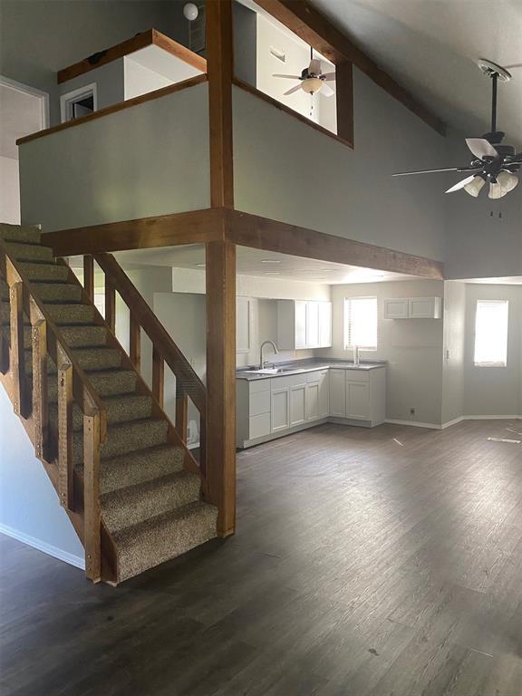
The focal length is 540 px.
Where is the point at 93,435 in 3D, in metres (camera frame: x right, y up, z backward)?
(-1.06, -0.55, -3.42)

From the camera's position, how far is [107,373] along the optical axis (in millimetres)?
4820

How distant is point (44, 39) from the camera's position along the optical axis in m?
6.44

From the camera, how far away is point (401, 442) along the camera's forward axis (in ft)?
23.8

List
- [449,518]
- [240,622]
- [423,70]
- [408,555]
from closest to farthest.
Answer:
[240,622], [408,555], [449,518], [423,70]

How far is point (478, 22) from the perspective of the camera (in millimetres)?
4008

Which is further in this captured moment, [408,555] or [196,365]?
[196,365]

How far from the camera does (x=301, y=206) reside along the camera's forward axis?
4.89m

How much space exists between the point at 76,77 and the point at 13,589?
5709 mm

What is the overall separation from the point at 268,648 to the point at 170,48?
572cm

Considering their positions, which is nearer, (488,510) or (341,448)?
(488,510)

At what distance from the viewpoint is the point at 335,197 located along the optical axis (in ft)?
17.9

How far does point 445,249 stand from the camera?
809cm

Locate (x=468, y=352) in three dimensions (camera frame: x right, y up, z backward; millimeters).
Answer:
(3452, -83, -8953)

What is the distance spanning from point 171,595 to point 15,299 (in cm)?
235

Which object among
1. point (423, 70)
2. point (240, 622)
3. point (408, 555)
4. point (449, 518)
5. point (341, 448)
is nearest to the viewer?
point (240, 622)

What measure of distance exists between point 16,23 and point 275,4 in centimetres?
340

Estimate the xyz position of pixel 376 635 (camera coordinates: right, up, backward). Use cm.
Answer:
(62, -155, -290)

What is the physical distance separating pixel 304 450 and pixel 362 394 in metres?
1.79

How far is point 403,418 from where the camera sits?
27.8 feet

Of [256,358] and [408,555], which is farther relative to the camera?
[256,358]

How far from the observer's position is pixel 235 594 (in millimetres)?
3350

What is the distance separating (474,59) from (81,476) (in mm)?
4684
